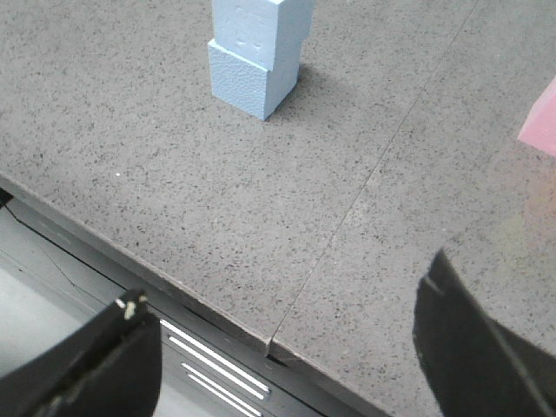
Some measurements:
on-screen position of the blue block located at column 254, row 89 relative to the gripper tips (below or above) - above
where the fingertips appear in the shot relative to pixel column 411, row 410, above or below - above
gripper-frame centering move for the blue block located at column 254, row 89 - 0.024 meters left / 0.029 meters up
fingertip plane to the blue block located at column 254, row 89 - 0.285 meters
